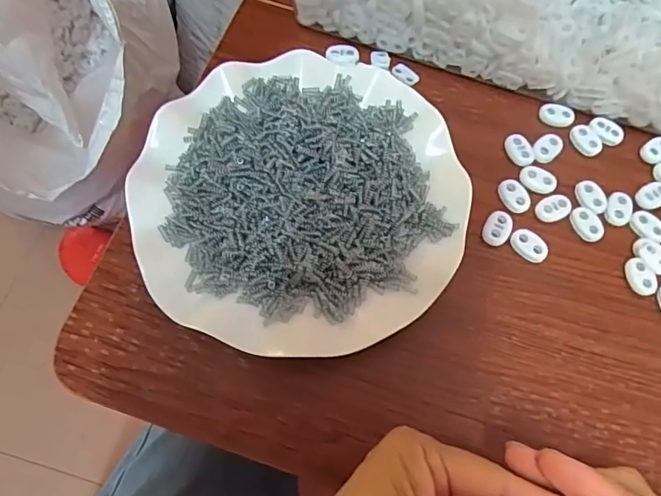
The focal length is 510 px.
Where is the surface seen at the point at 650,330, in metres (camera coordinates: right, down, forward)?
(0.183, 0.047, 0.290)

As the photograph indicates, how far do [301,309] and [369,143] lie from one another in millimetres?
108

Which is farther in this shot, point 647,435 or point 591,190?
point 591,190

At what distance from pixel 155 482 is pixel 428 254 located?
25.1cm

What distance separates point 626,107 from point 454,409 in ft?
0.72

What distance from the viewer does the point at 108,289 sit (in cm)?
28.3

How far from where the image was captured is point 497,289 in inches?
11.58

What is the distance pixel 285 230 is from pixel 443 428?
0.13 m

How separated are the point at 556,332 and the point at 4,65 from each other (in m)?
0.43

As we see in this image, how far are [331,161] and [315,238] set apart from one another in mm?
50

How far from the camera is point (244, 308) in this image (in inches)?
10.41

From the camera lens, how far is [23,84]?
40.4 centimetres

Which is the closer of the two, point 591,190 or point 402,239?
point 402,239

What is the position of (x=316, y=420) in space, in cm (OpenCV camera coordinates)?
(-0.7, 8.9, 26.2)

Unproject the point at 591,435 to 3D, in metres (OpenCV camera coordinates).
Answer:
(0.137, 0.099, 0.266)

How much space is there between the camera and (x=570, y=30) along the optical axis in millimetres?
335

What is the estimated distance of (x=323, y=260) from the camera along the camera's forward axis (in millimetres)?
277

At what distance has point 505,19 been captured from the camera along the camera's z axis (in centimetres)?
30.6

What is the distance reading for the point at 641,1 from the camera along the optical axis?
366mm

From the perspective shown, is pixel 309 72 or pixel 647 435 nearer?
pixel 647 435

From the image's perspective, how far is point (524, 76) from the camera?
333 mm
